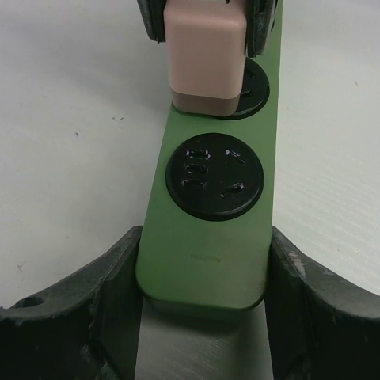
### How wide is the empty socket at [215, 176] where the fingers would close on it (inches)?
1.4 in.

### Depth of the pink USB plug at [204, 52] from the viewer (inches)?
4.2 in.

### From where this photo was taken, how far away is the empty socket at [215, 176] (inches)?
4.9 in.

